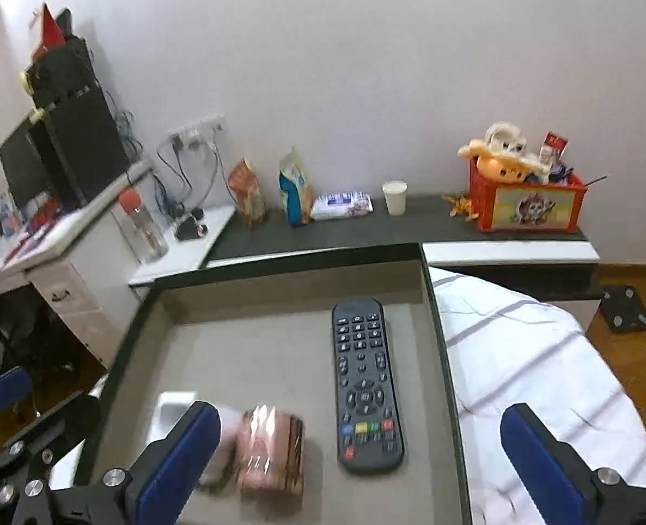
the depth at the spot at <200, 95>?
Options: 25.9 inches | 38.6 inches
38.6 inches
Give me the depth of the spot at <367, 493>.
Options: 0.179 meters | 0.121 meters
0.179 meters
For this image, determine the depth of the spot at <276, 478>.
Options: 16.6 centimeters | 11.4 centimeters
16.6 centimeters
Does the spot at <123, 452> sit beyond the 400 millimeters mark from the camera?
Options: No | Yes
No
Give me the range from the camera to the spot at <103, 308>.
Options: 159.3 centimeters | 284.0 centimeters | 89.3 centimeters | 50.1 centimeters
89.3 centimeters
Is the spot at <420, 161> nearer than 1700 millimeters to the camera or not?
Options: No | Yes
Yes
